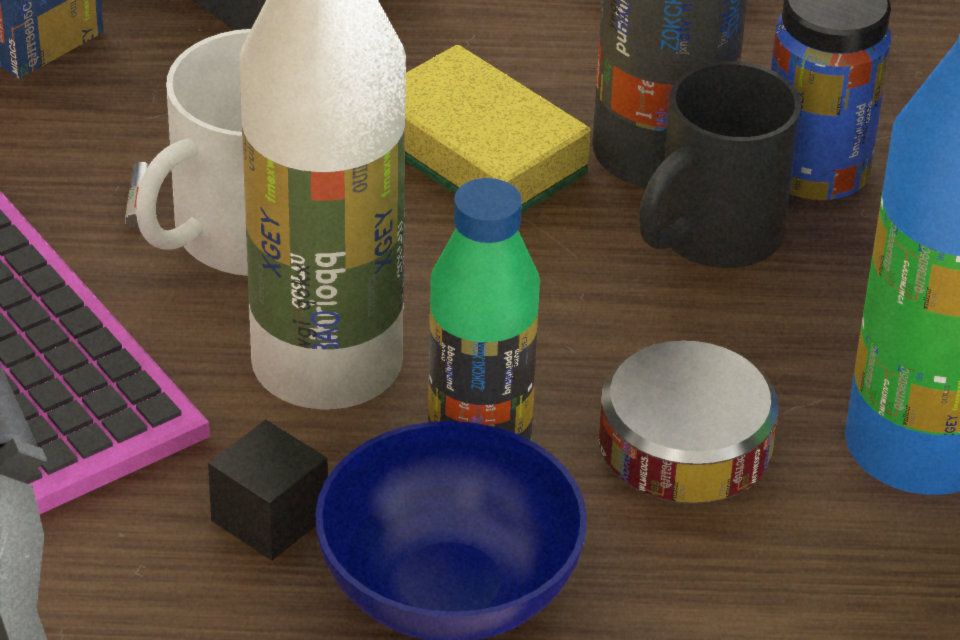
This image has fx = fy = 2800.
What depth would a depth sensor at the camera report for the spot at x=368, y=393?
1.38 m

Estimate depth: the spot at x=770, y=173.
1.43 m

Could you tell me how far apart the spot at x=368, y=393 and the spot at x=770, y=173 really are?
0.24 m

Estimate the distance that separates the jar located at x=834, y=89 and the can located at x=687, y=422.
0.22 m

